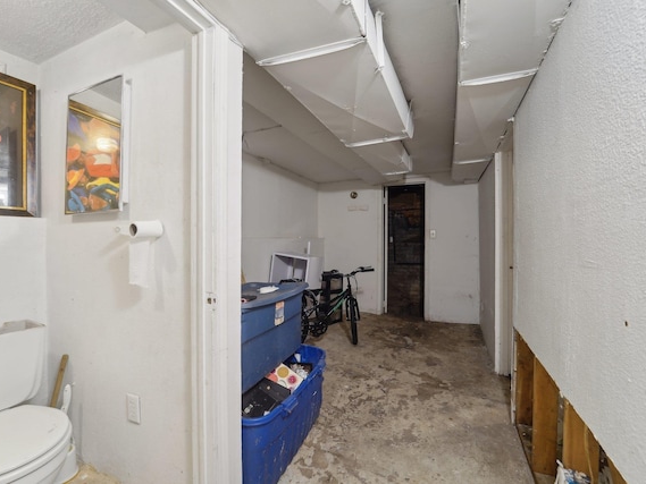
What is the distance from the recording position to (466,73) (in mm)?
1336

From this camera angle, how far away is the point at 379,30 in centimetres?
123

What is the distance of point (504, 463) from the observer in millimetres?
1551

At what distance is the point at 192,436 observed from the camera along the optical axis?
106 cm

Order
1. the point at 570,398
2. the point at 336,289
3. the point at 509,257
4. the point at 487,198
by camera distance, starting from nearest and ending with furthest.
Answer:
the point at 570,398
the point at 509,257
the point at 487,198
the point at 336,289

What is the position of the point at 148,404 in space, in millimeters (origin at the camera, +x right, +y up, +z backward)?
(-736, -680, -1169)

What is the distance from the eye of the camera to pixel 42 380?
4.46 feet

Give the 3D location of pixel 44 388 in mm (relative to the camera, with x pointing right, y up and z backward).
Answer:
(-1435, -753, -1410)

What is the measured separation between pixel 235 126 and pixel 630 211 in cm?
115

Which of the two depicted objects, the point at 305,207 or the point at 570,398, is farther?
the point at 305,207

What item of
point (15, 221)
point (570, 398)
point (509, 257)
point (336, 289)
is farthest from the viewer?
point (336, 289)

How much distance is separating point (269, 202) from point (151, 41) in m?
2.26

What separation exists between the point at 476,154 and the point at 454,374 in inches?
75.3

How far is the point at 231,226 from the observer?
1066 millimetres

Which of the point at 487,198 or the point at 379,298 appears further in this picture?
the point at 379,298

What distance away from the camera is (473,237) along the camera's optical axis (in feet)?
13.1

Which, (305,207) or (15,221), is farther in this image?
(305,207)

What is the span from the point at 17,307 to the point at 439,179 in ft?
14.4

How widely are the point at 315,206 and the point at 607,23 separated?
12.9 ft

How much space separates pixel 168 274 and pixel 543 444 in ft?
6.33

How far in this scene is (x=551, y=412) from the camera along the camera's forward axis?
1435 millimetres

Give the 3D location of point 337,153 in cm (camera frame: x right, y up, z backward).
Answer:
(14, 87, -281)

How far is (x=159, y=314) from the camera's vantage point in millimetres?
1136
